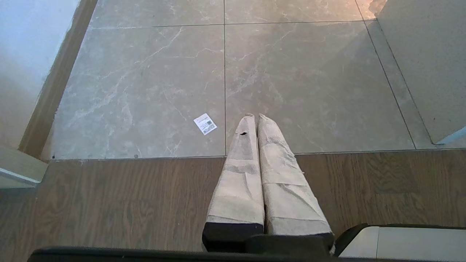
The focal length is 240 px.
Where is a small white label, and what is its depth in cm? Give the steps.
Location: (206, 124)
Endpoints: (199, 116), (211, 131)
Size in the image = √((211 - 199)² + (131 - 116)²) = 19 px
True size ≈ 6.7 cm
Depth = focal length · true size / size in the image = 240 · 6.7 / 19 = 84.6 cm
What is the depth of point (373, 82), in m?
0.877
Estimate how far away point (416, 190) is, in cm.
69.7
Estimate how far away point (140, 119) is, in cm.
80.9
